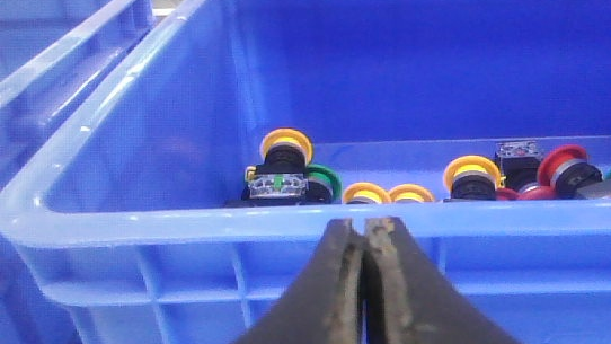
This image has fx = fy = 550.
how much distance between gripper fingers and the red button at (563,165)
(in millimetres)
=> Approx. 297 millimetres.
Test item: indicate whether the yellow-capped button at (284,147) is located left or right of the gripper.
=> Left.
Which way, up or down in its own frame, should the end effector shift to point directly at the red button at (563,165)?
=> Down.
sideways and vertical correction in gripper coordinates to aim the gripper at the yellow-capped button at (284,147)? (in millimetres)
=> 50 millimetres left; 76 millimetres down.
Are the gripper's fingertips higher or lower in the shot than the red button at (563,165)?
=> Lower.
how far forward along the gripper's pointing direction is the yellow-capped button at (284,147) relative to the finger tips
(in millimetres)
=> Approx. 268 millimetres.
